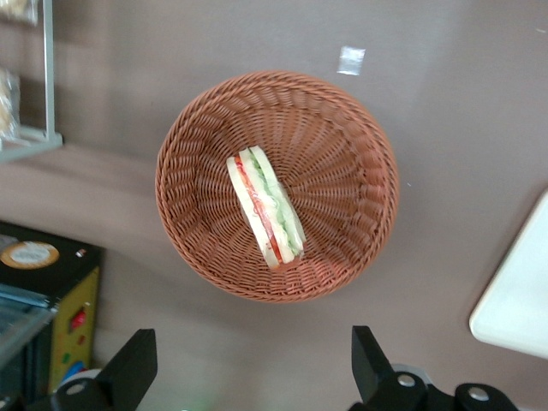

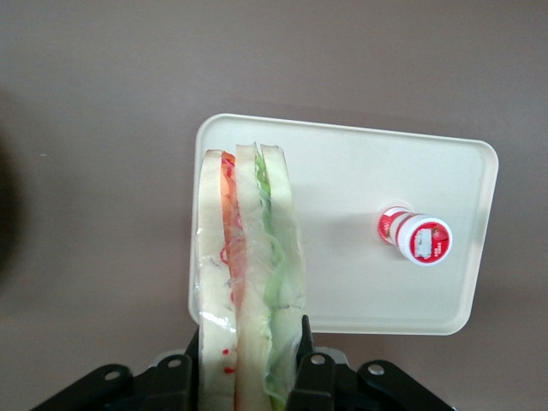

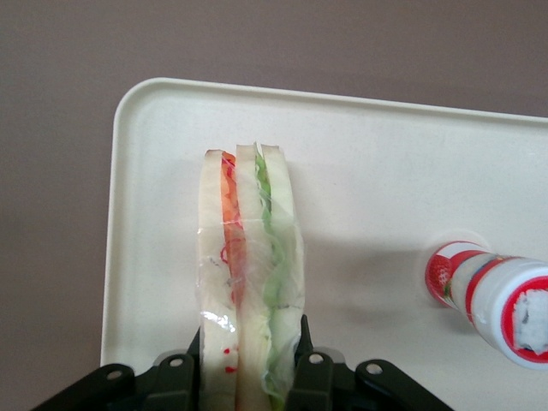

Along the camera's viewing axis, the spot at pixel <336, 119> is 24 cm out.
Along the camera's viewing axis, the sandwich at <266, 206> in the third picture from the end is 37 cm out.
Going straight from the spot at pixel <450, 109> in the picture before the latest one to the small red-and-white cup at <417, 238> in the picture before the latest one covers 18 cm.
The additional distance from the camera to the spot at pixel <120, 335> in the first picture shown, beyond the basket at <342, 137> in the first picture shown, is 14 cm.
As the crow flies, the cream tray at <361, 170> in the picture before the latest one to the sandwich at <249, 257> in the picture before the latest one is 30 cm.
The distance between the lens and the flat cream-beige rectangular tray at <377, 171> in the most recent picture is 24 cm.
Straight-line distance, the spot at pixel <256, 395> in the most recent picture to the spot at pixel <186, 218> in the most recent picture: 15 cm.
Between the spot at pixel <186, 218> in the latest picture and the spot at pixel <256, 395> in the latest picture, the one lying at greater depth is the spot at pixel <186, 218> in the latest picture.
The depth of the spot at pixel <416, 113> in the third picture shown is 24 cm.
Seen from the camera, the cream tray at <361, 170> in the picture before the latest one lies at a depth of 42 cm.
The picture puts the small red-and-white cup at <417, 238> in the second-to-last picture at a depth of 35 cm.
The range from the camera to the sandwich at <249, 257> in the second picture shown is 15 cm.
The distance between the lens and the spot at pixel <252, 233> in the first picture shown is 46 cm.
